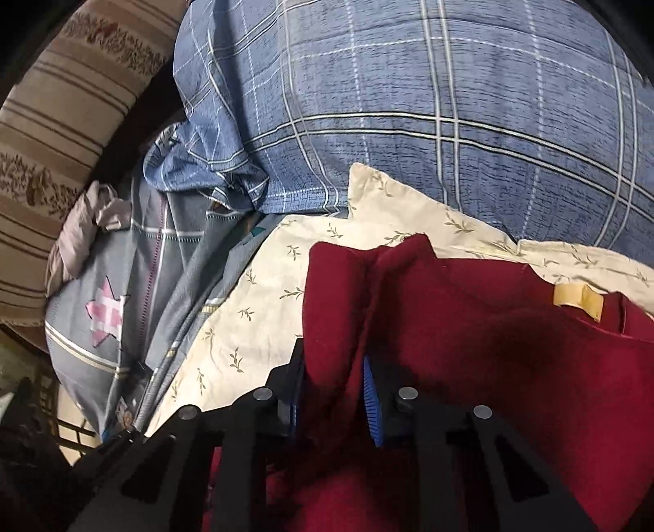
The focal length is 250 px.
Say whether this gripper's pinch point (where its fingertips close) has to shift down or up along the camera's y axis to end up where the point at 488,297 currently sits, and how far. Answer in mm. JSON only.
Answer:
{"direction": "up", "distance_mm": 26}

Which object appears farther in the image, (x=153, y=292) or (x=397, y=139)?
(x=153, y=292)

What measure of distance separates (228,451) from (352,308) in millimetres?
74

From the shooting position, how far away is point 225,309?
0.785 feet

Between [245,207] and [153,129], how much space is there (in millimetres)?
277

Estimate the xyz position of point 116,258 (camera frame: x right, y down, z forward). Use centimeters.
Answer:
(-30.4, -3.0, 26.0)

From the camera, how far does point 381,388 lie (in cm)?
7.9

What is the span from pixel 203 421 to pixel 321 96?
0.825 ft

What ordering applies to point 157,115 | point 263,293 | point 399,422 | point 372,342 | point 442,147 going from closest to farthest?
point 399,422
point 372,342
point 442,147
point 263,293
point 157,115

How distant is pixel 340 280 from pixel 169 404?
0.717ft

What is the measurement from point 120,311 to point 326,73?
370 millimetres

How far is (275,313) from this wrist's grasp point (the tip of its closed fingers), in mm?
89

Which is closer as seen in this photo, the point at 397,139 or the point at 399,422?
the point at 399,422

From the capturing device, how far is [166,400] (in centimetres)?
19.7

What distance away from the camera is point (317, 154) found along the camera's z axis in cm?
23.7

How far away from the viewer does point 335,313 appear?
10.6 centimetres

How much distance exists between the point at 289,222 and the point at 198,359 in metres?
0.177

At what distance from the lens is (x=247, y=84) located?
23.7 centimetres

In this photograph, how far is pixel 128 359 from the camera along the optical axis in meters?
0.243

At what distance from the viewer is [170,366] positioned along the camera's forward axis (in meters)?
0.225

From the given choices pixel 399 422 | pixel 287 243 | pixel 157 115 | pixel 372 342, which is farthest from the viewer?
pixel 157 115

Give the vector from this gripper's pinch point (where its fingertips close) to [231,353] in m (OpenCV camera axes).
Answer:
(-0.081, 0.023, 0.056)

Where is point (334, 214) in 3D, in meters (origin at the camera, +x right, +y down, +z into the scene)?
(0.003, -0.071, 0.265)

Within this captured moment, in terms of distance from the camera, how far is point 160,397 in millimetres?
205

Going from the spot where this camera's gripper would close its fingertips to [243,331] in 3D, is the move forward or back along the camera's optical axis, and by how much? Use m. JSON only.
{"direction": "forward", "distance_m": 0.070}

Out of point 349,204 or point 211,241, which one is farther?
point 211,241

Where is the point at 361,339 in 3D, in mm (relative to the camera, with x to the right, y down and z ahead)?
(13, 25, 106)
